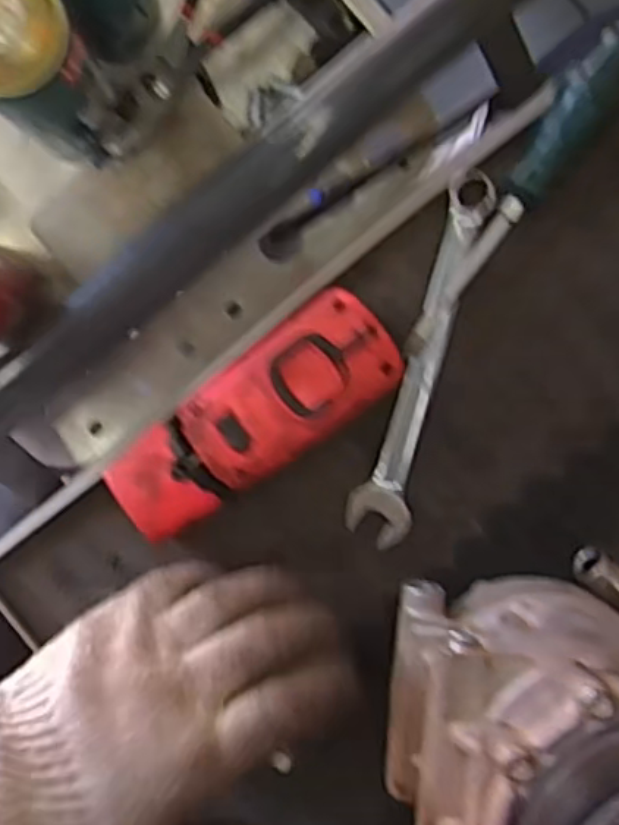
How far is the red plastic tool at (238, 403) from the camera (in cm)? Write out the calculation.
Opposite edges: (125, 515), (381, 323)
Actual size across the line of sight ~ 16.9 cm
Size in the image = sqrt((381 - 125)**2 + (515 - 323)**2) = 320 px
Focal length ~ 840 px
Depth = focal length * actual size / size in the image = 840 * 16.9 / 320 = 44.4 cm
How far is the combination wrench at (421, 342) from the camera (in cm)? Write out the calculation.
Opposite edges: (478, 170), (378, 549)
Actual size across the line of sight ~ 20.9 cm
Size in the image = sqrt((478 - 378)**2 + (549 - 170)**2) = 392 px
Depth = focal length * actual size / size in the image = 840 * 20.9 / 392 = 44.8 cm
